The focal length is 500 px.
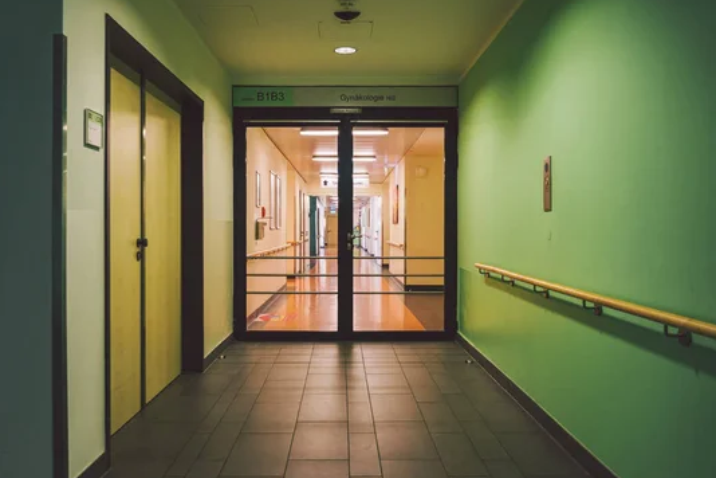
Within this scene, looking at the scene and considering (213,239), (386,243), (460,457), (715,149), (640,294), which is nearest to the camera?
(715,149)

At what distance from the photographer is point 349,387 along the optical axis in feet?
12.9

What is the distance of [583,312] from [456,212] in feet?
10.3

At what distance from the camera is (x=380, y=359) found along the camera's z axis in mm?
4853

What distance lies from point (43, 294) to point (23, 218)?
341mm

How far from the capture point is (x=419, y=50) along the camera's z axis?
471 cm

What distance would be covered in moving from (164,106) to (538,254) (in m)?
3.01

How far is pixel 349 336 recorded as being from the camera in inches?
223

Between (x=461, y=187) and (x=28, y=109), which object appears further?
(x=461, y=187)

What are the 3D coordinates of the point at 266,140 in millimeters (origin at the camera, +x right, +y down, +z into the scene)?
(-1438, -1542, 7875)

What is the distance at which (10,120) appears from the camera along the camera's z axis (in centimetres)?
216

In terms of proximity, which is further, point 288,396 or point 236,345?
point 236,345

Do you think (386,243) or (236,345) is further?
(386,243)

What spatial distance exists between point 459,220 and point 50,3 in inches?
171

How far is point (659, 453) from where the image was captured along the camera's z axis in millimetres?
2015

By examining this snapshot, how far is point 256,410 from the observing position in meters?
3.46

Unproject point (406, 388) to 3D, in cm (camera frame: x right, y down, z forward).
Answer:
(38, 117, 394)

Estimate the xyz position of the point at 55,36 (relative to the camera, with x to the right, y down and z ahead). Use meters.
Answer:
(-1.30, -0.87, 2.16)

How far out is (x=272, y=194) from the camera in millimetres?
8506

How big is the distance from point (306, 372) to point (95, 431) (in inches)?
81.8

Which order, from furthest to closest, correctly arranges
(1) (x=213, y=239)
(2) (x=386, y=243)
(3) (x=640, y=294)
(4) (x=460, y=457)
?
(2) (x=386, y=243) → (1) (x=213, y=239) → (4) (x=460, y=457) → (3) (x=640, y=294)

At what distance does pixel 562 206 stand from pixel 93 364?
2.66 m

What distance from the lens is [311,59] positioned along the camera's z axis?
497cm
